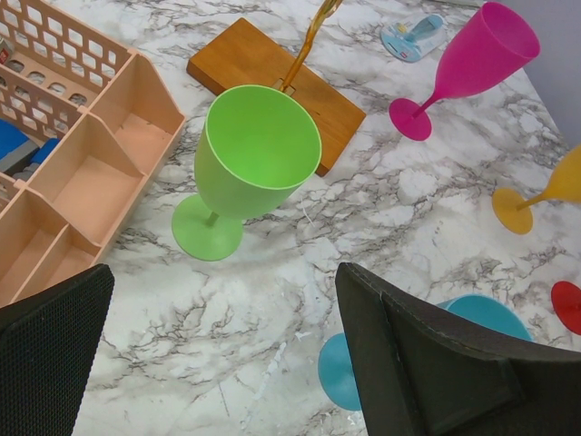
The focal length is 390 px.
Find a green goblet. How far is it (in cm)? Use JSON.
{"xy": [259, 150], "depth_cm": 32.6}
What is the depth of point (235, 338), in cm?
37.2
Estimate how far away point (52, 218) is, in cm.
30.4
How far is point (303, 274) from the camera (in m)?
0.421
